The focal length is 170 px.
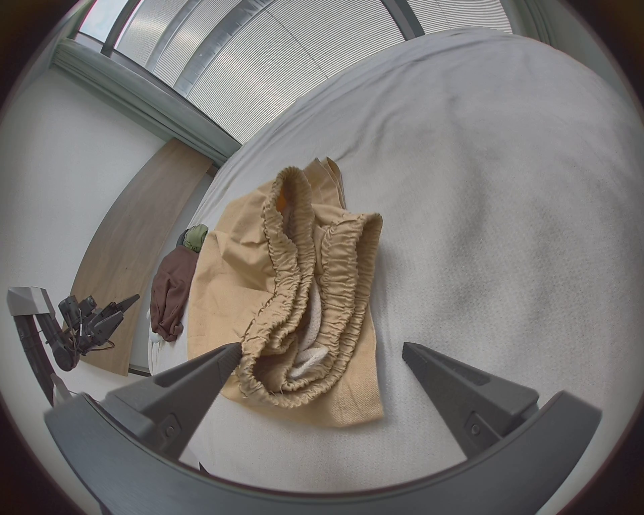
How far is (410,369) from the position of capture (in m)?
0.080

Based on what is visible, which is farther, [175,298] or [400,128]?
[175,298]

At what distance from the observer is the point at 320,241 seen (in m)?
0.124

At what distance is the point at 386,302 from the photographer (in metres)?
0.106

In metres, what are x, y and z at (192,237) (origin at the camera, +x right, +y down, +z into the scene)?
(-0.404, -0.063, 0.467)

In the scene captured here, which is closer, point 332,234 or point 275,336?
point 275,336

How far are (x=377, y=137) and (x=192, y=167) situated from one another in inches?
54.14

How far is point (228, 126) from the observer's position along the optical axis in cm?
98.0

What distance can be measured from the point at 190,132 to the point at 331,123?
49.82 inches

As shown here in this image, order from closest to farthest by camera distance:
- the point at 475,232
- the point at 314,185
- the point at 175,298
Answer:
1. the point at 475,232
2. the point at 314,185
3. the point at 175,298

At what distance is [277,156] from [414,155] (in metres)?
0.331

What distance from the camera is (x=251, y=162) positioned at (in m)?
0.516

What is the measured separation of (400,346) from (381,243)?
0.072m

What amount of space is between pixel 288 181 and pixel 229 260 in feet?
0.293

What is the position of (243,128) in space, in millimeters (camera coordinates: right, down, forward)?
(-562, -928, 1011)

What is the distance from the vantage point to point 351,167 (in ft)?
0.605

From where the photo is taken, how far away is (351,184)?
0.173m

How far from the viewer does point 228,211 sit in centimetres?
22.1

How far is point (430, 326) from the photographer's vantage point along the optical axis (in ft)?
0.274

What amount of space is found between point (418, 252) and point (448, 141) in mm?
114

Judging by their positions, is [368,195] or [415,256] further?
[368,195]

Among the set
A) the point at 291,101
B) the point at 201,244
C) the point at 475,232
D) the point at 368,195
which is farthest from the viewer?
the point at 291,101

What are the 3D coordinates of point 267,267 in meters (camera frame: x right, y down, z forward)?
(-0.044, 0.008, 0.137)
